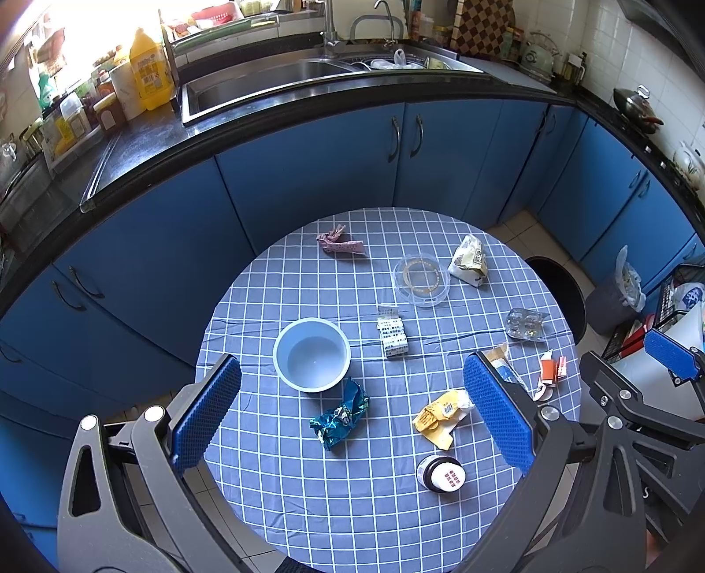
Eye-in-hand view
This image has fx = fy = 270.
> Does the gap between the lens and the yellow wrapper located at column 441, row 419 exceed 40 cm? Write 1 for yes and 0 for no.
0
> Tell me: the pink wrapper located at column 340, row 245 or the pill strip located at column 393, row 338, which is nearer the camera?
pill strip
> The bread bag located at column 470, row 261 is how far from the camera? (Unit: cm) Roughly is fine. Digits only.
38
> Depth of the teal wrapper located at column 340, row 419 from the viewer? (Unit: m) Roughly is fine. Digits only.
0.27
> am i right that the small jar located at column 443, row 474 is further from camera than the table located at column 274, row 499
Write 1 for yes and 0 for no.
0
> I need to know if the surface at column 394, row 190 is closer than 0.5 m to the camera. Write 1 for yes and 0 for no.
0
